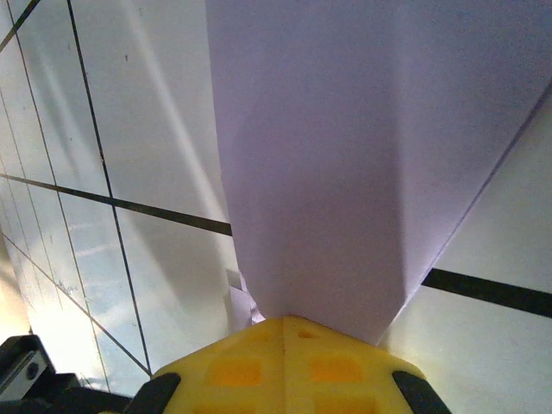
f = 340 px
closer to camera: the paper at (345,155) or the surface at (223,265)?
The paper at (345,155).
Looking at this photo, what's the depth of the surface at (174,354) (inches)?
6.2 inches.
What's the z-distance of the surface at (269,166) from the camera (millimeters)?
82 millimeters.
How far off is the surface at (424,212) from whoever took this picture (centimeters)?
5.8 centimeters.
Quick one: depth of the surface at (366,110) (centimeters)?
6.0 centimeters.
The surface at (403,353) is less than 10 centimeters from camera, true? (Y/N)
Y.
